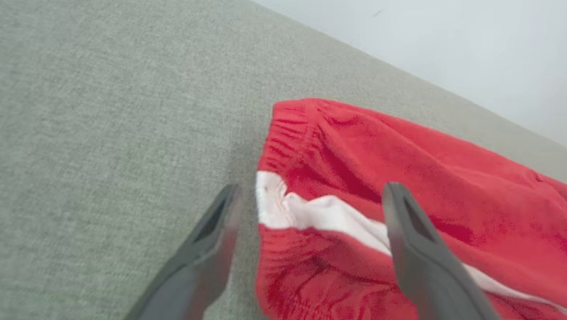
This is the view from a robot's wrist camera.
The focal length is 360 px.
1. How much further away from here is point x=273, y=22 than point x=67, y=295 in centimetres? Digits only.
21.0
